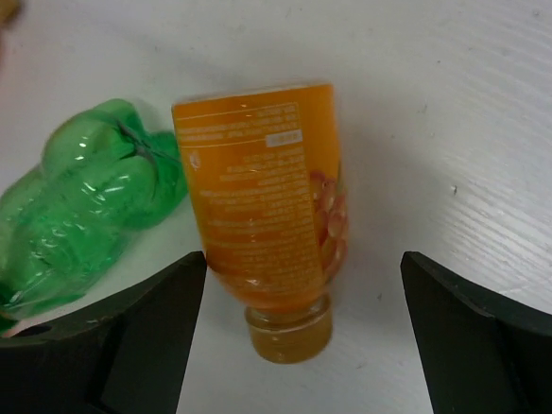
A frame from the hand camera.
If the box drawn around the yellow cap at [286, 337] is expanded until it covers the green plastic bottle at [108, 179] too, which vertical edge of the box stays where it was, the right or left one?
right
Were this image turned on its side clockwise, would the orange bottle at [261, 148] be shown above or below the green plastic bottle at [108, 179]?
below
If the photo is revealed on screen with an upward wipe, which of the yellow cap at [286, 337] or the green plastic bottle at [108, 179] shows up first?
the yellow cap
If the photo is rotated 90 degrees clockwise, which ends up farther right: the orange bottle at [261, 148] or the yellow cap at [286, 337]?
the orange bottle
